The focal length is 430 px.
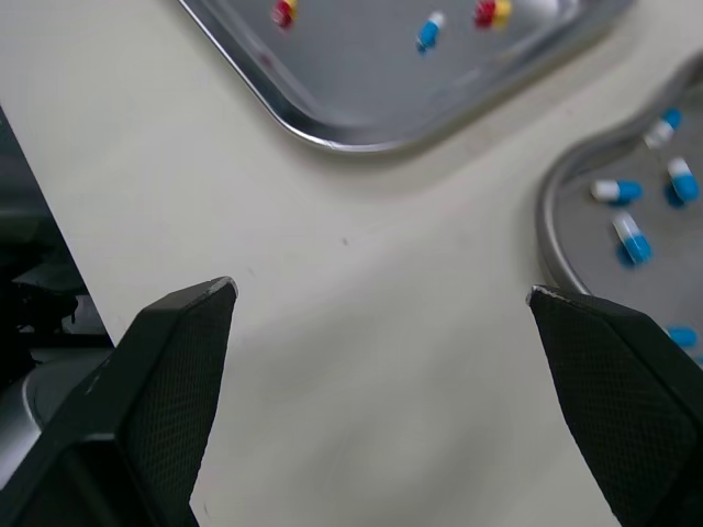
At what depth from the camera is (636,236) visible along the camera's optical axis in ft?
0.560

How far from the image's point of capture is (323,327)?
168mm

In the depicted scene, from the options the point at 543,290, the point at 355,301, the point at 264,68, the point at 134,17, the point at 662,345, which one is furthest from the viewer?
the point at 134,17

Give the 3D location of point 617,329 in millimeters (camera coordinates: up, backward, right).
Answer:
(-10, -71, 45)

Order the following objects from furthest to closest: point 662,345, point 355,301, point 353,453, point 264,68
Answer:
point 264,68, point 355,301, point 353,453, point 662,345

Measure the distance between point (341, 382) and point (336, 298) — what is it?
3.4 cm

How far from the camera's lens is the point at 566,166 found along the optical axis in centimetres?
16.5

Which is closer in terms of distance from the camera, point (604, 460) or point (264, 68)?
point (604, 460)

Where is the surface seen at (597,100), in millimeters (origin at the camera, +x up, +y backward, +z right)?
(82, -207, 121)

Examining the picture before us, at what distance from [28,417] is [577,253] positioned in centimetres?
31.1

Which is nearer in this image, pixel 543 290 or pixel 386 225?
pixel 543 290

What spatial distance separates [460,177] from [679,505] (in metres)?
0.153

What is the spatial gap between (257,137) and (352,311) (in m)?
0.099

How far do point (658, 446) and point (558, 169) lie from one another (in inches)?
4.98

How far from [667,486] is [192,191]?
7.59 inches

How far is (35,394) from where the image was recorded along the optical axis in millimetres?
267

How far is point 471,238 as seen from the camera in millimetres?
181

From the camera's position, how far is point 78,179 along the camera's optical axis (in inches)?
8.05

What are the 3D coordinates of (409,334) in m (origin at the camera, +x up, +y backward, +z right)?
(-0.026, -0.165, 0.023)

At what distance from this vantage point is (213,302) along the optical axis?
8.8 cm

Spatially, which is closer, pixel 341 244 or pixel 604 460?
pixel 604 460

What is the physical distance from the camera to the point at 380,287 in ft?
0.572

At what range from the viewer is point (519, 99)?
20.8cm
